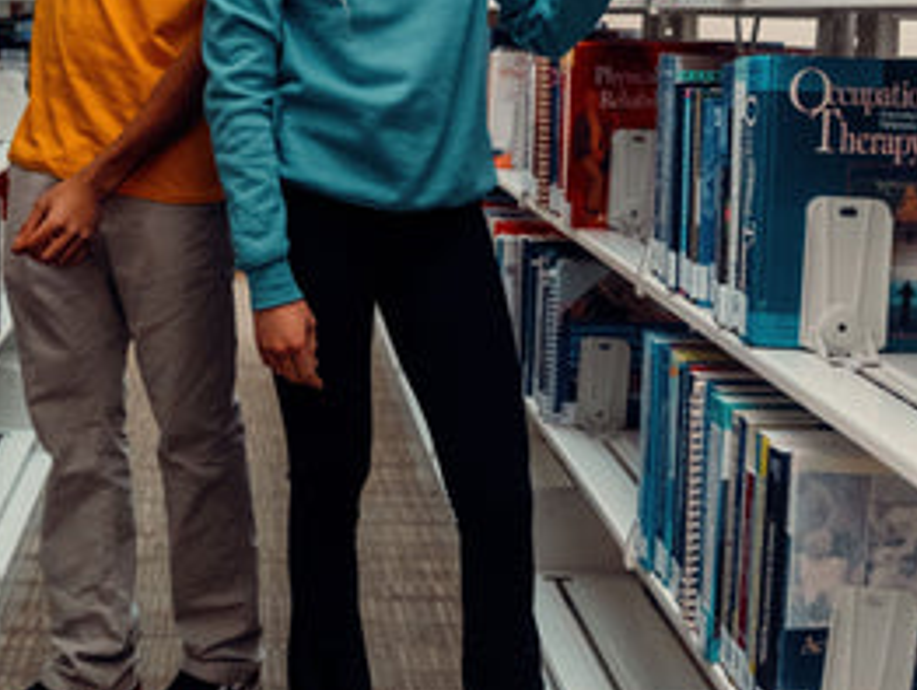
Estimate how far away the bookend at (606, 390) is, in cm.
258.4
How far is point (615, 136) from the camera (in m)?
2.46
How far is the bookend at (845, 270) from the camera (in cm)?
154.3
